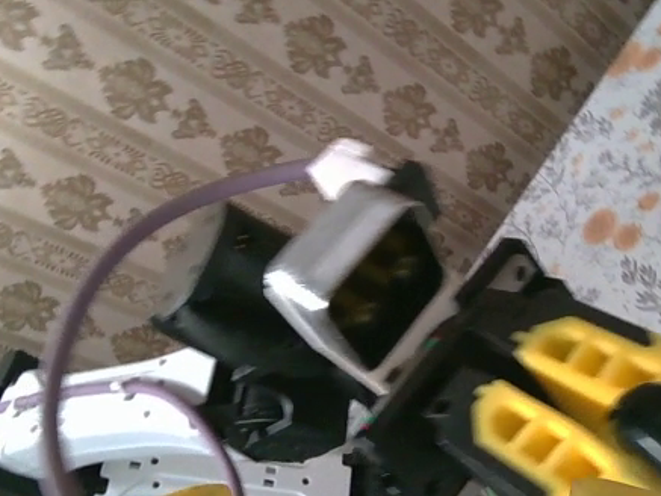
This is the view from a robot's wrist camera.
- Tell me: the spot at pixel (11, 120) or the spot at pixel (253, 396), which is nearer the camera? Format: JSON
- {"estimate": "spot at pixel (253, 396)"}
- Need depth of the spot at pixel (46, 177) from the camera. Give it in millimeters. Format: JSON
- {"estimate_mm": 671}
- What's the 3D distance the spot at pixel (498, 159) to the spot at pixel (389, 283) in millimeters? Format: JSON
- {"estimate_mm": 651}
- Estimate the distance between the camera and the spot at pixel (304, 478). Give it in millimeters. Format: JSON
- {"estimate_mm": 477}
- Work out which of the spot at pixel (498, 159) and the spot at pixel (389, 283) is closer to the camera. Format: JSON
- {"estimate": "spot at pixel (389, 283)"}
- Tell me how far into the scene the spot at pixel (348, 144) sits, measured from the camera. Give it in millimeters. Format: JSON
- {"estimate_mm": 199}
- how far away is the spot at pixel (253, 396) from the spot at pixel (304, 478)
Give it in millimeters. Format: JSON
- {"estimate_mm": 211}
